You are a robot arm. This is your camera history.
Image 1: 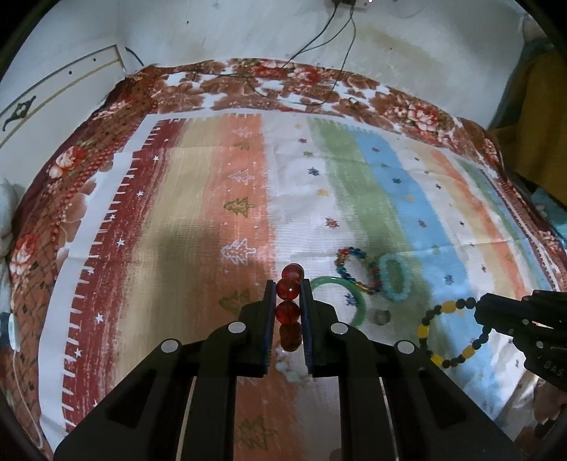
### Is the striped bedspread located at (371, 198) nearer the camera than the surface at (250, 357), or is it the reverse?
The surface at (250, 357)

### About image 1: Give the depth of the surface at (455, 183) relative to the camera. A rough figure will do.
~50 cm

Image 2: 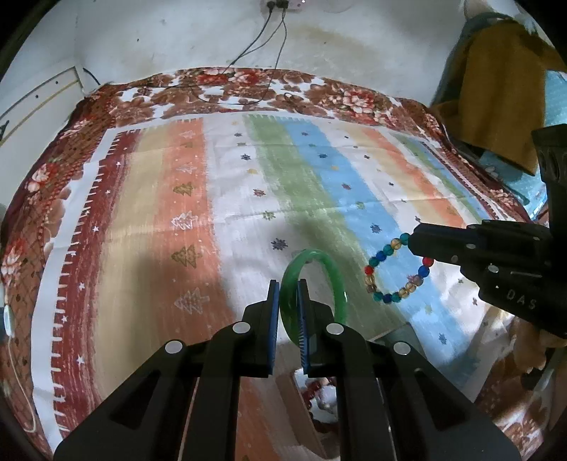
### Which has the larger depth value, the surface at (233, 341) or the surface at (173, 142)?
The surface at (173, 142)

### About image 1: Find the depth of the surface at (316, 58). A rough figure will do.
~70 cm

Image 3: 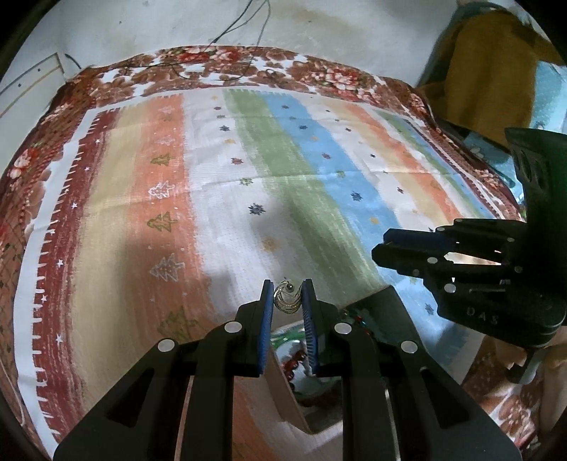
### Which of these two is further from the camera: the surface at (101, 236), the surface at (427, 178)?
The surface at (427, 178)

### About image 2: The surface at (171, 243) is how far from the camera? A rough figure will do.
~28 cm

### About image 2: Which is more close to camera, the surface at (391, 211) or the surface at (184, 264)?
The surface at (184, 264)

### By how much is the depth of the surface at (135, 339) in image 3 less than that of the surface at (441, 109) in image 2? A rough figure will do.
86 cm

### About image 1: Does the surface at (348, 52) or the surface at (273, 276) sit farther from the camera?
The surface at (348, 52)

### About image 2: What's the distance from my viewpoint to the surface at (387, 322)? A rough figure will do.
~27 cm

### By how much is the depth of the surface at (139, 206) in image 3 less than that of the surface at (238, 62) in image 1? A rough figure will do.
41 cm

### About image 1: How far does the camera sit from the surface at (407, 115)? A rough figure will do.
~71 cm

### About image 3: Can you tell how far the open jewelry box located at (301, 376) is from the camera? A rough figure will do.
~19 cm

